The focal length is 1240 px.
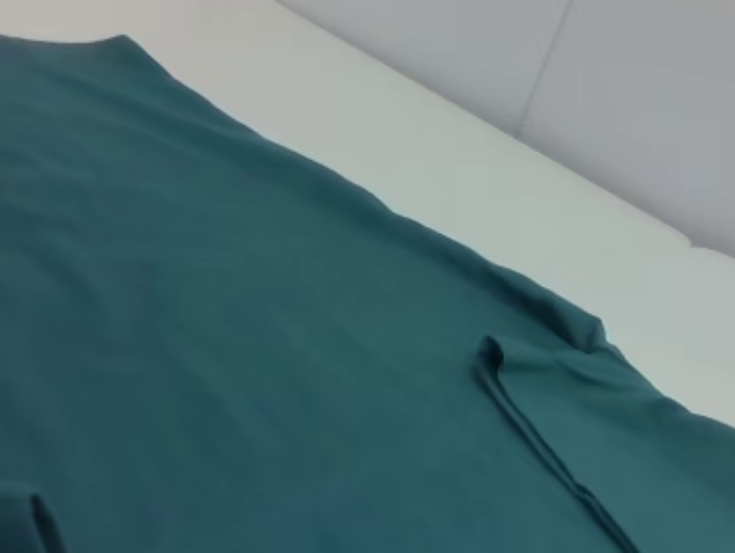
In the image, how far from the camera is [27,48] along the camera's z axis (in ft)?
2.544

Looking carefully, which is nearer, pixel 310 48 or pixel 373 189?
pixel 373 189

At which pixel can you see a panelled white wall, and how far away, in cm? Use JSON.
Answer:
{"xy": [719, 56], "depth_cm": 97.1}

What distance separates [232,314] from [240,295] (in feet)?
0.067

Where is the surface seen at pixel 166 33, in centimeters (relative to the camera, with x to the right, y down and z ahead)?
(-15.1, -18.3, 96.4)

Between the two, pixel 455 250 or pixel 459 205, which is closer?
pixel 455 250

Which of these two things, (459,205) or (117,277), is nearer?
(117,277)

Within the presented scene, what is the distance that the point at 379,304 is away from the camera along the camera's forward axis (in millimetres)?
591

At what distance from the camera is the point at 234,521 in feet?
1.240

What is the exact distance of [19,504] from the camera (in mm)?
301

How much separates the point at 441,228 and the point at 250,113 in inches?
6.70

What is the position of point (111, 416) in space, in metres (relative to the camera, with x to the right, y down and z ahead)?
(-0.084, 0.046, 0.410)

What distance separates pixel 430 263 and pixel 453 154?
282mm

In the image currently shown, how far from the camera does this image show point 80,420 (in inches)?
15.78

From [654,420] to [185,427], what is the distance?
23.5 centimetres

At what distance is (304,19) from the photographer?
1222 millimetres

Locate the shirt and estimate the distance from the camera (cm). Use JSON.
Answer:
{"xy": [248, 484], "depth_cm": 40.0}

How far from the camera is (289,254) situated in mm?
612

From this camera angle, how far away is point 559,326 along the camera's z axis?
0.625 m
